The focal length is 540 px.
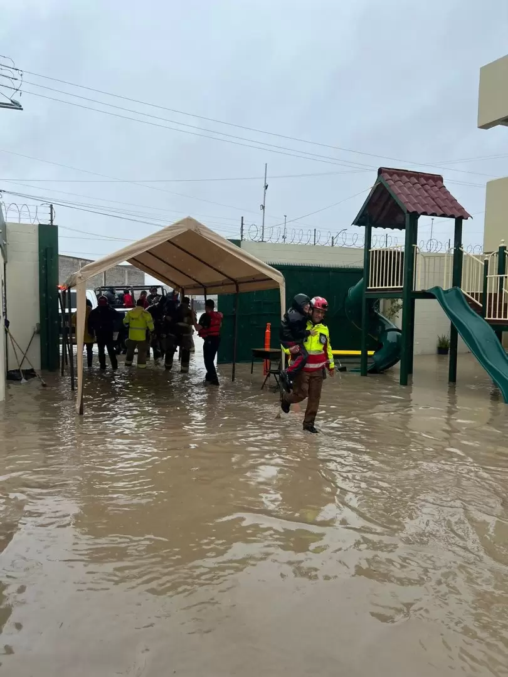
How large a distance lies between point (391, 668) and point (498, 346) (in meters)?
8.10

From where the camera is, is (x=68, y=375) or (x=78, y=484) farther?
(x=68, y=375)

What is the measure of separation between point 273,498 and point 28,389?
6.86 meters

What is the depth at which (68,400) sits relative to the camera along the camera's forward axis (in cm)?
909

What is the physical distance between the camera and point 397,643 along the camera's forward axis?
2.77m

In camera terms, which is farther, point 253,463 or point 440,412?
point 440,412

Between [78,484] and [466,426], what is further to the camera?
[466,426]

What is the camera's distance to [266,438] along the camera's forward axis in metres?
6.78

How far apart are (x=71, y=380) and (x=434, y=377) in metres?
8.02

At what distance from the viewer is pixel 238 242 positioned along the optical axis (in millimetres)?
14898

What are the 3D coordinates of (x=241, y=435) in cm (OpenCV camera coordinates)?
(-16, 124, 690)

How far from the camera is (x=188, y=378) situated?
11.9m

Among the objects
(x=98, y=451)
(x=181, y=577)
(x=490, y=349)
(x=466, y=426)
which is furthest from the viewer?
(x=490, y=349)

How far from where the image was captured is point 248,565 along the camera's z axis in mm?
3557

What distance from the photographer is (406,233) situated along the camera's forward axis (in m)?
11.0

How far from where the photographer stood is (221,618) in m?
2.96

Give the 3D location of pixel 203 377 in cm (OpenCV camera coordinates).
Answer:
(-112, 87, 1209)

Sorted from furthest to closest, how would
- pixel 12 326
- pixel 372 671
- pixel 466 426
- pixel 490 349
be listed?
1. pixel 12 326
2. pixel 490 349
3. pixel 466 426
4. pixel 372 671

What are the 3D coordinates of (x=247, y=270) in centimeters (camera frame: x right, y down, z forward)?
(-12, -128, 1024)

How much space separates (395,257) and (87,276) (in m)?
7.19

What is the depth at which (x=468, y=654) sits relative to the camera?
2.70 m

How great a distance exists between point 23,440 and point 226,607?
4.37 m

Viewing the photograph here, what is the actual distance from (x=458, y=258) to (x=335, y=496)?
26.0 feet
